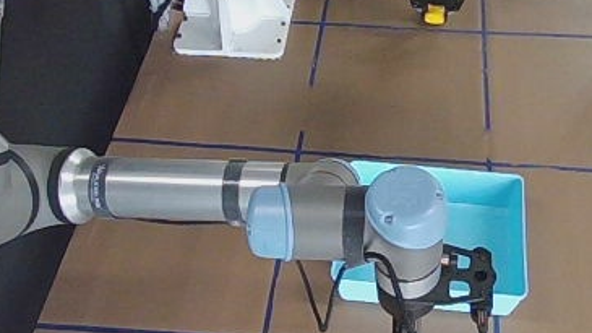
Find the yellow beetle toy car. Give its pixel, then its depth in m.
(435, 13), 1.458 m
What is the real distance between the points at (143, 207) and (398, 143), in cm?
64.3
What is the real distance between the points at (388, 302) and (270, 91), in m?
0.792
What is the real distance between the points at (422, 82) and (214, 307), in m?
0.671
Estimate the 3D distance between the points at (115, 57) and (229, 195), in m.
0.947
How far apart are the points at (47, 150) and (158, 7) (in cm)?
81.1
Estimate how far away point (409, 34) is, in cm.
145.9
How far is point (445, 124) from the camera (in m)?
1.299
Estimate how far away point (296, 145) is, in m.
1.263
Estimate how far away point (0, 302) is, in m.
1.094
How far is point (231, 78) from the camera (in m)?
1.374
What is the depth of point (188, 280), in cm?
108.7
